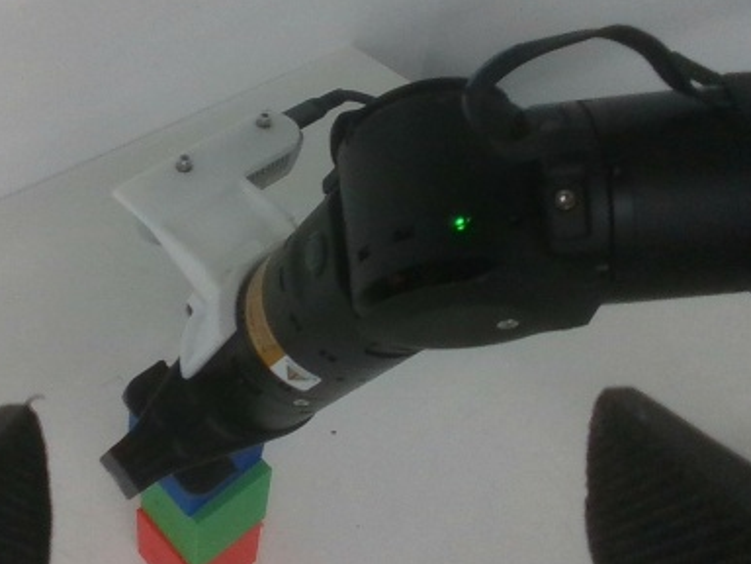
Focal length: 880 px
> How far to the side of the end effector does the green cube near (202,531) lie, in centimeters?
4.7 centimeters to the left
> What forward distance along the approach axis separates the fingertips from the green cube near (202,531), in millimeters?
269 millimeters
